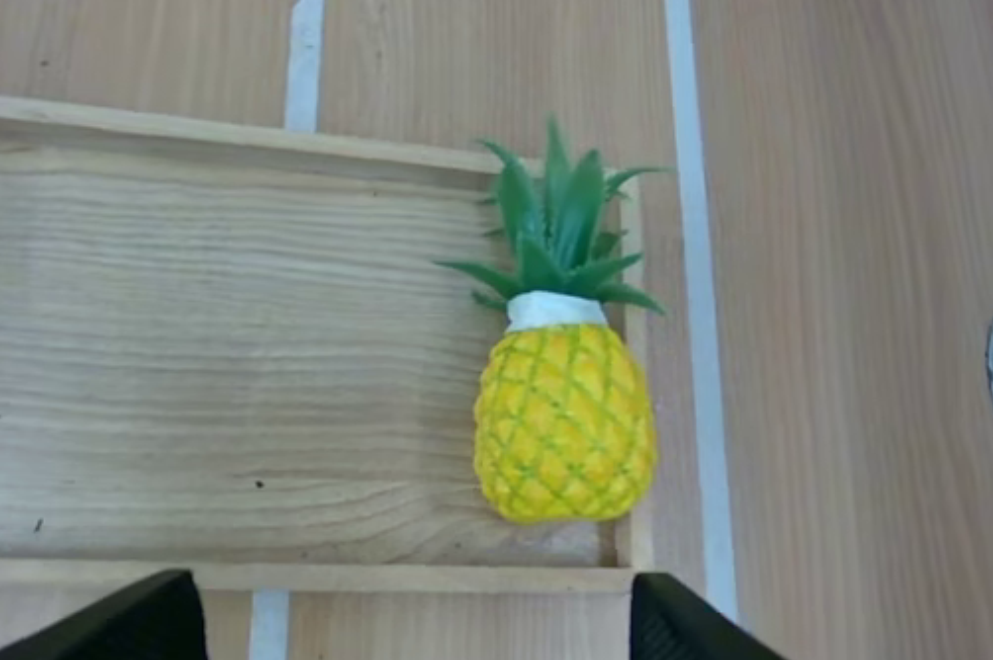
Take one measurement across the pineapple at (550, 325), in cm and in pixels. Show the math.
Actual size ≈ 11.4 cm
Edge pixels: (544, 163), (559, 518)
Size in pixels = √((559 − 544)² + (518 − 163)²) = 355 px
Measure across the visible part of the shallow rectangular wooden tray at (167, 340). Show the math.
Actual size ≈ 15.8 cm
Edge pixels: (254, 587), (261, 128)
Size in pixels = √((261 − 254)² + (587 − 128)²) = 459 px
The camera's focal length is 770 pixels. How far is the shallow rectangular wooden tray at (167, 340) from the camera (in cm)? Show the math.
Distance = focal length × actual size / size in pixels = 770 × 15.8 / 459 = 26.5 cm
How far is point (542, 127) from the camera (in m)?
0.322
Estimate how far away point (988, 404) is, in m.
0.336
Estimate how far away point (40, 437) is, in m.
0.248
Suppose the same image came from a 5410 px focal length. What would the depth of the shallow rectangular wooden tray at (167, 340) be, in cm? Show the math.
Distance = focal length × actual size / size in pixels = 5410 × 15.8 / 459 = 186.2 cm
